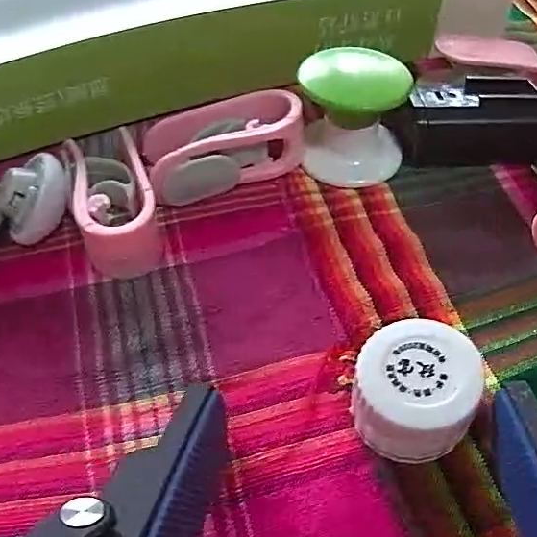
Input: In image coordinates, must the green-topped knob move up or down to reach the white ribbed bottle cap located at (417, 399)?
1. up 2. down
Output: 2.
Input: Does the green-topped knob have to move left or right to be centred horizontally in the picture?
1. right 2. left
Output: 2.
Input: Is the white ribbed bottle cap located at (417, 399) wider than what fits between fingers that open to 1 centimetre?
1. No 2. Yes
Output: 2.
